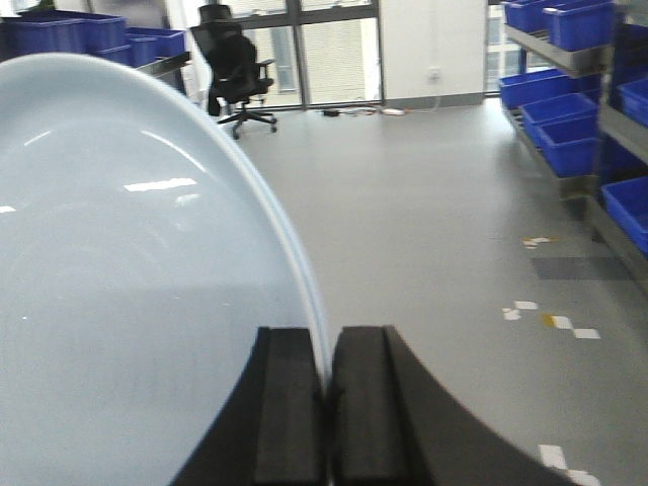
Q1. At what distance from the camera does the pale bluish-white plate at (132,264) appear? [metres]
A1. The camera is 0.162 metres from the pale bluish-white plate at (132,264).

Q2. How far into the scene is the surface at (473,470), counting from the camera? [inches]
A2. I'd estimate 2.7 inches.

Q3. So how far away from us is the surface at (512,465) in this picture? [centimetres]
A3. That's 6.7 centimetres.

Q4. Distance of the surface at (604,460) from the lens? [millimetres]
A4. Approximately 1181 millimetres.

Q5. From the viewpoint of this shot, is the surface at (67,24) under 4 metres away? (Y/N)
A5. Y

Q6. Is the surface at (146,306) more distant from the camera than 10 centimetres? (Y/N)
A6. Y

